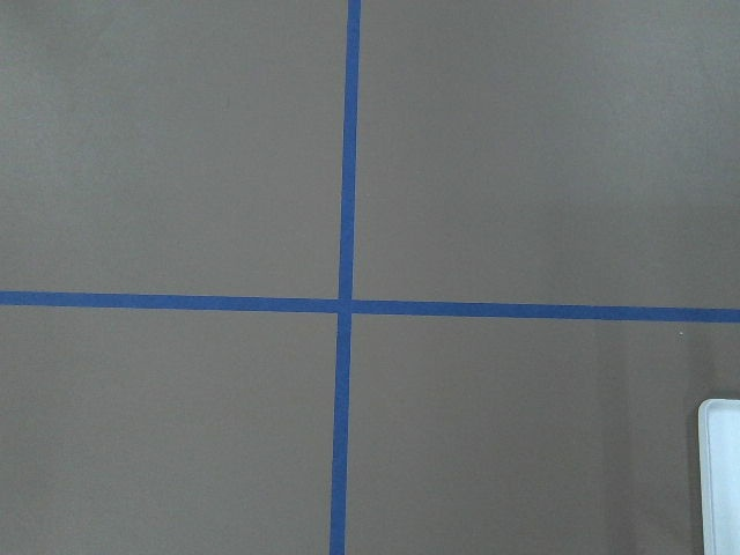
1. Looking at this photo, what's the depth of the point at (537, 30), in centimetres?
approx. 42.7 centimetres
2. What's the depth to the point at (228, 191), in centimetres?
approx. 39.9 centimetres
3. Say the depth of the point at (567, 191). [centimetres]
approx. 40.5 centimetres
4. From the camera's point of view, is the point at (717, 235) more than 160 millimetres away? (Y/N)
Y
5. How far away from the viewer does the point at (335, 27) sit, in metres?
approx. 0.424 metres
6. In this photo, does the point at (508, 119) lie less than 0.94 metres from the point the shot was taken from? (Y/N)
Y
